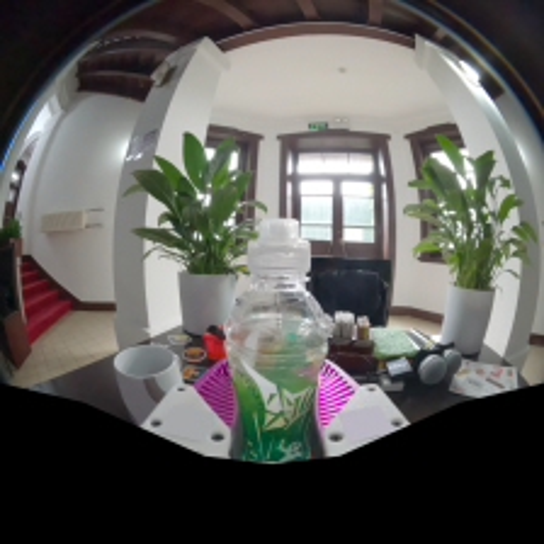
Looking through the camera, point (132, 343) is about 3.7 feet away.
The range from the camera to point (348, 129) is 9.1 feet.
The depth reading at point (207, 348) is 1.2 feet.
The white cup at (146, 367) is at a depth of 0.8 feet.
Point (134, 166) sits 3.4 feet from the camera.
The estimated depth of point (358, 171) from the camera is 10.5 feet.
